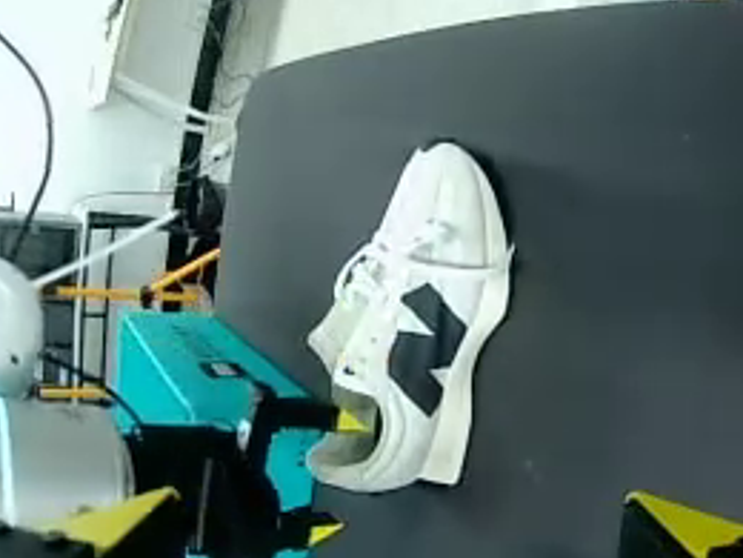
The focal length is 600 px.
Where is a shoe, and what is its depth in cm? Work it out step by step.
Pixel: (421, 293)
Edges: (361, 490), (457, 146)
Size in pixels = sqrt((457 - 361)**2 + (490 - 146)**2) = 357 px
True size ~ 28.1 cm
Depth = focal length * true size / size in pixels = 600 * 28.1 / 357 = 47.2 cm
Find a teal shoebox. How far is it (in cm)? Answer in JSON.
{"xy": [192, 370], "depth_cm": 69.5}
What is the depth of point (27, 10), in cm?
251.9
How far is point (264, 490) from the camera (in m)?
0.355
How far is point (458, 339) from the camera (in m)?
0.467
